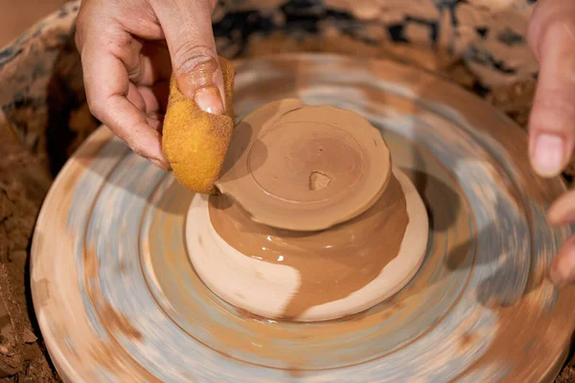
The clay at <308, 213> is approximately 13.7cm in width.
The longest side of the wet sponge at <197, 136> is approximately 7.7cm.
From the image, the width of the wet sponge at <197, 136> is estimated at 3.8cm.
